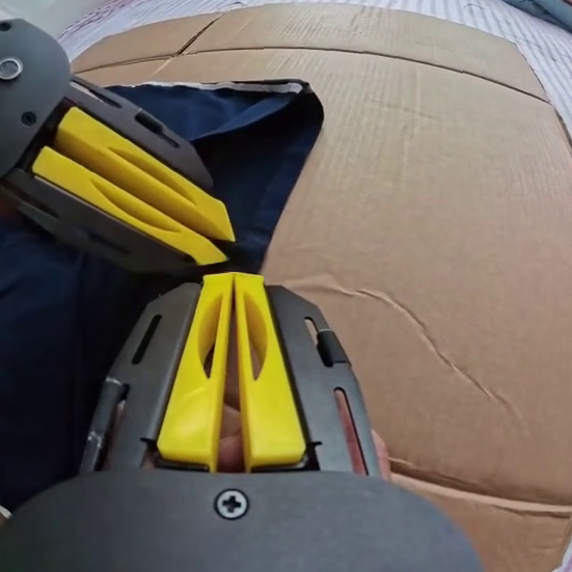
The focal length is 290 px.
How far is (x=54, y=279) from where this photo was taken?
0.283 m

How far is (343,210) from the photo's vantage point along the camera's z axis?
28.9cm

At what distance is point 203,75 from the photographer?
0.450 meters

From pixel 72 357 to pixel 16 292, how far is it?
0.164 m

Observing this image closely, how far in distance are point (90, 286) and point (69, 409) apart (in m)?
0.138

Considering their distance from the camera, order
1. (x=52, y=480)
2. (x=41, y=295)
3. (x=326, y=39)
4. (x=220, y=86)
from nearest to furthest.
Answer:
(x=52, y=480) → (x=41, y=295) → (x=220, y=86) → (x=326, y=39)

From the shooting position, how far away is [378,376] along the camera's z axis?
0.733 ft

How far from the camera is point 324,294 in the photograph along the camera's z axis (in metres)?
0.255

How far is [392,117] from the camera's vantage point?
1.133ft

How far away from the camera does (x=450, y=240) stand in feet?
0.872

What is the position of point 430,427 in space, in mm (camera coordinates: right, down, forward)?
(117, 108, 203)

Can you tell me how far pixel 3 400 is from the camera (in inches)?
8.90

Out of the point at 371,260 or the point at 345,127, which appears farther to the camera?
the point at 345,127

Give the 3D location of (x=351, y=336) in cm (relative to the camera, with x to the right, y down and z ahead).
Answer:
(5.5, 4.1, 23.8)

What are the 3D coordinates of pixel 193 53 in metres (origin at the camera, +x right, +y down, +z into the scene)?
(-0.186, -0.531, 0.513)

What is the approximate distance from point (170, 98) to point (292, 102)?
236 mm

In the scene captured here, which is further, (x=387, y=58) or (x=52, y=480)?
(x=387, y=58)

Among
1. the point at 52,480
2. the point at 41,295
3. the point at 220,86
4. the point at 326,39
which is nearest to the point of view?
the point at 52,480

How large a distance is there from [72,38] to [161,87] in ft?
4.481

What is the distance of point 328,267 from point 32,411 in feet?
1.157

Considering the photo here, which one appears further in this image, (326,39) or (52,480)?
(326,39)

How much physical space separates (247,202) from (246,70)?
33.3 centimetres

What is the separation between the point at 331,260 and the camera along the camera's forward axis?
26.8cm
